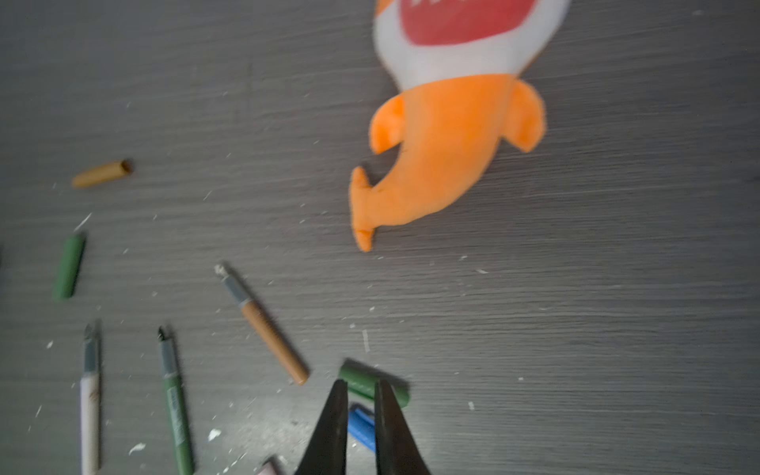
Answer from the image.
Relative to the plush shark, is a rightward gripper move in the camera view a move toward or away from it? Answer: toward
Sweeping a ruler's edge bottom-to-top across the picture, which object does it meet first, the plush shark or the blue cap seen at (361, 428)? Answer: the blue cap
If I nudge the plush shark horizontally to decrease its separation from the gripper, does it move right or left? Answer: left
